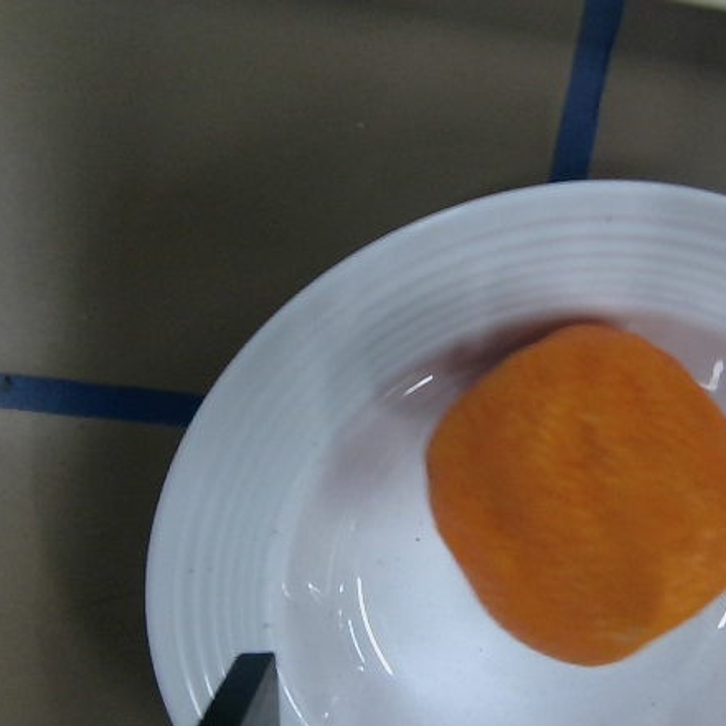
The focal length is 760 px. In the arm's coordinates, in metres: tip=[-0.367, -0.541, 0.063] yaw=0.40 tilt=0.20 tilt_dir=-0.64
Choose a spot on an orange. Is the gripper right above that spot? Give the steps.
Orange: pixel (599, 504)
Going straight down, the gripper lands at: (487, 611)
Error right in the image ≈ 0.024 m
Error up in the image ≈ 0.030 m
Image right, in the arm's axes = (cos(yaw), sin(yaw)) = (cos(0.40), sin(0.40)) = (0.921, 0.389)
Image up, in the arm's axes = (-sin(yaw), cos(yaw)) = (-0.389, 0.921)
Move = error right × image right + error up × image up = 0.024 × (0.921, 0.389) + 0.030 × (-0.389, 0.921) = (0.010, 0.037) m
Target = tip + move = (-0.367, -0.541) + (0.010, 0.037) = (-0.357, -0.504) m
Length of the move = √(0.010² + 0.037²) = 0.038 m
Lined up (within 0.02 m)? 0.038 ≥ 0.02, so no
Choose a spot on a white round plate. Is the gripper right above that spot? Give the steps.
White round plate: pixel (296, 545)
Going straight down, the gripper lands at: (487, 611)
Error right in the image ≈ -0.047 m
Error up in the image ≈ 0.009 m
Image right, in the arm's axes = (cos(yaw), sin(yaw)) = (cos(0.40), sin(0.40)) = (0.921, 0.389)
Image up, in the arm's axes = (-sin(yaw), cos(yaw)) = (-0.389, 0.921)
Move = error right × image right + error up × image up = -0.047 × (0.921, 0.389) + 0.009 × (-0.389, 0.921) = (-0.047, -0.010) m
Target = tip + move = (-0.367, -0.541) + (-0.047, -0.010) = (-0.414, -0.551) m
Length of the move = √((-0.047)² + (-0.010)²) = 0.048 m
Lined up (within 0.02 m)? 0.048 ≥ 0.02, so no
